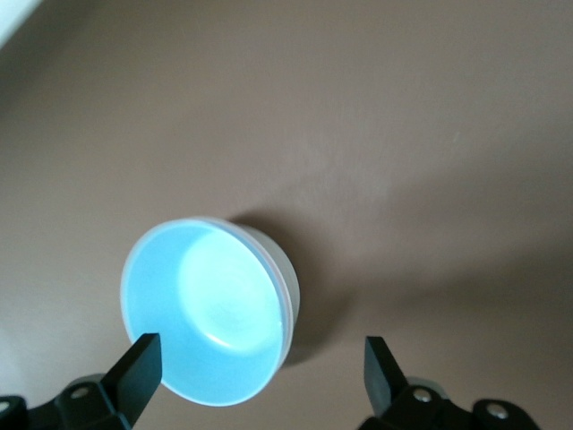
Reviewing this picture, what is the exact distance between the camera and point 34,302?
0.368 meters

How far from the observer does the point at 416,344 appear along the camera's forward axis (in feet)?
0.736

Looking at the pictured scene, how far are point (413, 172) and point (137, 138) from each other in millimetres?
224

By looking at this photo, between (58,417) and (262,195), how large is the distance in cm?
18.0

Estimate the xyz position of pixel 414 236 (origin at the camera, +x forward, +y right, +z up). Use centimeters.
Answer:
(21.8, 8.0, -1.2)

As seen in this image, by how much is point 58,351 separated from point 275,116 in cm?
33.6

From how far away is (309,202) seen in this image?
9.55 inches

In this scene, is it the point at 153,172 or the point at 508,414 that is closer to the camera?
the point at 508,414

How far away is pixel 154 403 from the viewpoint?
0.317 meters

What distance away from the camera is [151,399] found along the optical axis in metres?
0.317

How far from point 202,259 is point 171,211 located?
5.7 centimetres

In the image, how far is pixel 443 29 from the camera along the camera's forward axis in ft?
0.660

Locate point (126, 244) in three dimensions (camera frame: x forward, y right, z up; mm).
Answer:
(310, -146, -25)

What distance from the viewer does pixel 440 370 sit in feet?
0.723

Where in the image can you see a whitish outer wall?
(290, 285)

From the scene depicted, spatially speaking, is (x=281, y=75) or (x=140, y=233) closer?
(x=281, y=75)

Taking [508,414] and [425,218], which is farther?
[425,218]

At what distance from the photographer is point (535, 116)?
0.619 ft
